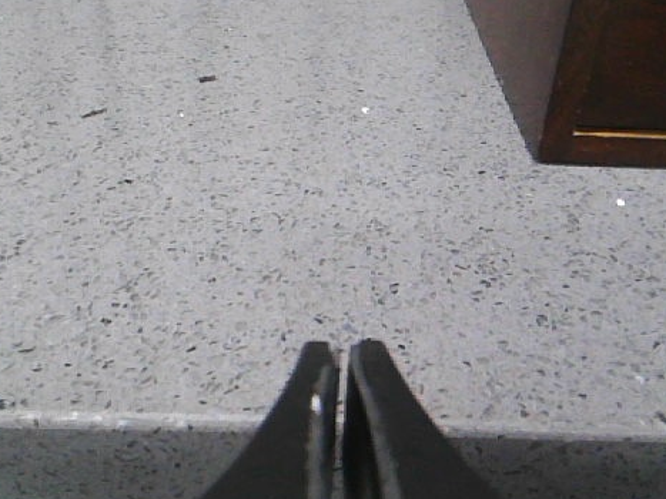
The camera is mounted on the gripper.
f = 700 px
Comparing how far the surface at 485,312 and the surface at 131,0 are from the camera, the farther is the surface at 131,0.
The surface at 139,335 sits 7.7 in from the camera.
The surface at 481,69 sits 13.1 in from the camera.
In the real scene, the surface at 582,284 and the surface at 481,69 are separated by 6.0 in, point to point.
